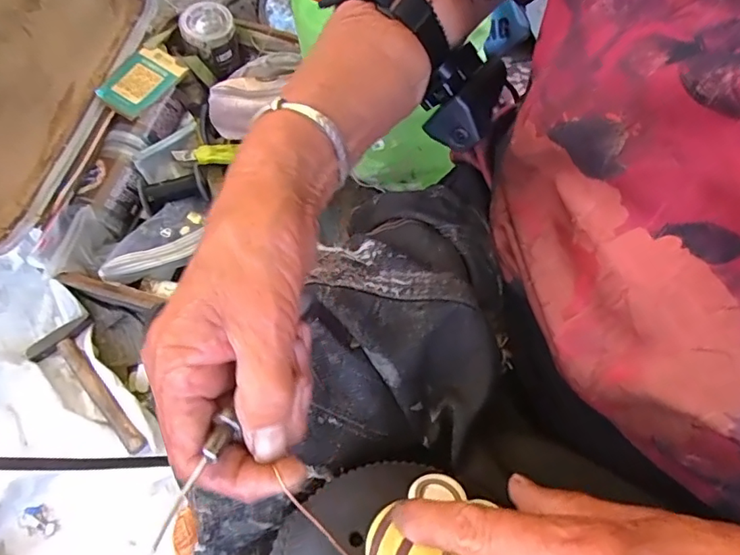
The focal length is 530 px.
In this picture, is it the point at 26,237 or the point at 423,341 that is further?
the point at 26,237

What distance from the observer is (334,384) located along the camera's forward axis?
31.1 cm

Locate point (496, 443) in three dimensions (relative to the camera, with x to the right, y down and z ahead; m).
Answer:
(0.078, 0.101, 0.336)

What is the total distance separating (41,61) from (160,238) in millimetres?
309

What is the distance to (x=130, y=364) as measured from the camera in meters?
0.784

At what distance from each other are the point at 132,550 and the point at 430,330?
0.609 meters

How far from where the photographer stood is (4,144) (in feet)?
2.384

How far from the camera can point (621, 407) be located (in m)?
0.257

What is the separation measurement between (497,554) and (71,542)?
0.719 m

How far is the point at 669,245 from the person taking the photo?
21.8cm

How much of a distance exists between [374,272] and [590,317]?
0.442ft

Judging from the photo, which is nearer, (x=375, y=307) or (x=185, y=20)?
(x=375, y=307)

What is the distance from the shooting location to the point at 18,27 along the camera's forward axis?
0.680 metres

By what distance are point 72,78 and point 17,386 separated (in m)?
0.463

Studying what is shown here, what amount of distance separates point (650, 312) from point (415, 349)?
0.126 metres

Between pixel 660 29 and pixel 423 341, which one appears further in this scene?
pixel 423 341

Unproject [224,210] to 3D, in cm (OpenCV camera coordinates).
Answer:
(-6.0, -2.8, 21.4)

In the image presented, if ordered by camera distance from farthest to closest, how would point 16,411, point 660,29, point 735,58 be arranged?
1. point 16,411
2. point 660,29
3. point 735,58

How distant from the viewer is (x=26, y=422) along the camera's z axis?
28.69 inches

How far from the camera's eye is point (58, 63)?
0.763 metres

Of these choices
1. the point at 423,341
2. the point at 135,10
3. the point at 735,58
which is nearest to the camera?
the point at 735,58

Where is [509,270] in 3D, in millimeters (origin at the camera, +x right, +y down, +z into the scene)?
(86, -5, 327)

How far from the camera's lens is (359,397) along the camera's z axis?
31.0 cm
